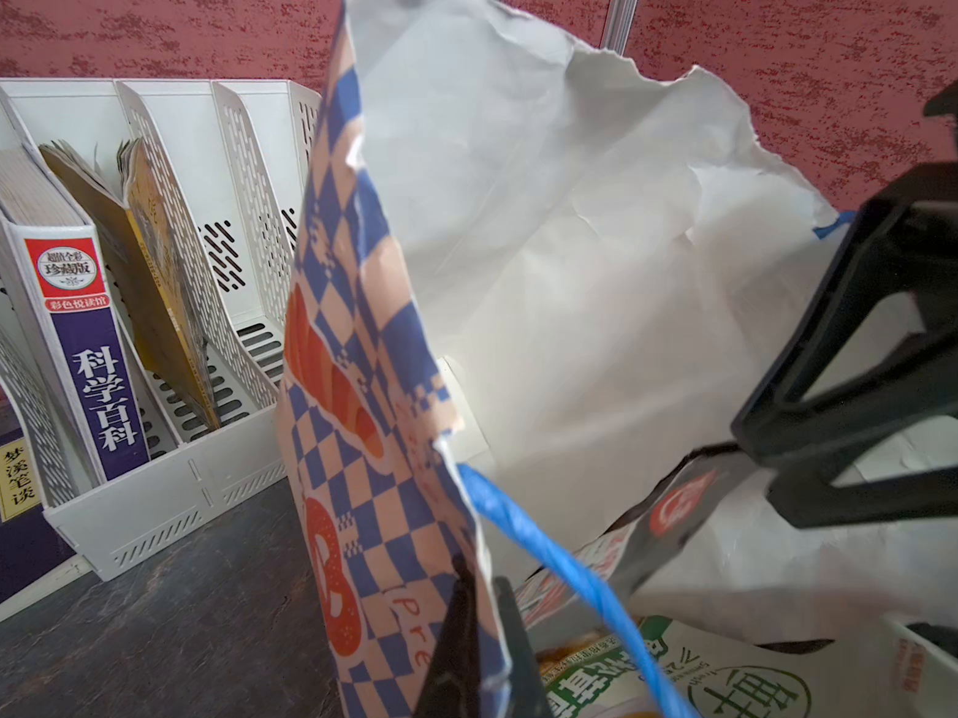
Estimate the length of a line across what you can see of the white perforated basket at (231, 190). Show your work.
Actual span ~ 40.0 cm
Opposite edges: (108, 79), (108, 578)
Span in pixels = 578 - 79 = 499 px
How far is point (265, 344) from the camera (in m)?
0.55
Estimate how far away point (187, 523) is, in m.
0.35
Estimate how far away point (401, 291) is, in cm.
7.8
